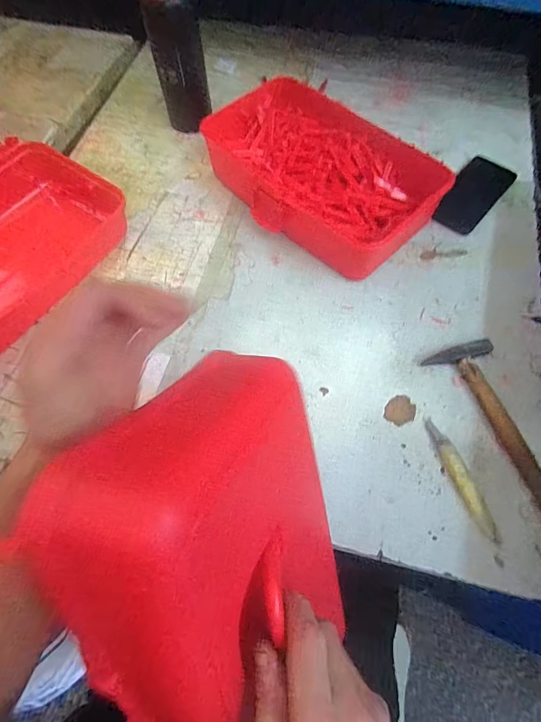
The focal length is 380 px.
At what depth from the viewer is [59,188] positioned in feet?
2.018

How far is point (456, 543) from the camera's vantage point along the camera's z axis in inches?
15.86

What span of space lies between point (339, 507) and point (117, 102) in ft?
2.734

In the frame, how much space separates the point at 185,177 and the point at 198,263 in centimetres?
19.0

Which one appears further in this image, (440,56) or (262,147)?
(440,56)

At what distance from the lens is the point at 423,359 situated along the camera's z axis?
0.494 metres

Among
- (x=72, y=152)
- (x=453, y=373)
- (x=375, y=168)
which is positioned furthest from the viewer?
(x=72, y=152)

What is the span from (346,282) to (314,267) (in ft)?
0.176

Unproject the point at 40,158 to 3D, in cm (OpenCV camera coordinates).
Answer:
(-35.3, -31.0, 57.6)

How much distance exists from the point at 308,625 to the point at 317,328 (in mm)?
365

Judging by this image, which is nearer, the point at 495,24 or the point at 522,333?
the point at 522,333

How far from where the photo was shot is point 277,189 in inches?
20.32

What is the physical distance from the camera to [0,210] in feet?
1.904

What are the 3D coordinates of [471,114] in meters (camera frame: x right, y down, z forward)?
(0.380, -0.464, 0.708)

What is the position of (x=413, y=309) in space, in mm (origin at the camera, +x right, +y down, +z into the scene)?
(202, -73, 531)

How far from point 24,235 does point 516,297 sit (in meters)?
0.776

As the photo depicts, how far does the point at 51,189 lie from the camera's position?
61.1cm

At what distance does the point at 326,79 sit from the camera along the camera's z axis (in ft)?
2.490

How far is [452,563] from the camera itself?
394 mm

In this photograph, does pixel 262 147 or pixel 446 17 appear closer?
pixel 262 147

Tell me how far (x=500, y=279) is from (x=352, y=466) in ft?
1.176

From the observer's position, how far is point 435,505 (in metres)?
0.421

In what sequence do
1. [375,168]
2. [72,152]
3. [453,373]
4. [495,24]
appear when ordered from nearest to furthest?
[453,373] < [375,168] < [72,152] < [495,24]
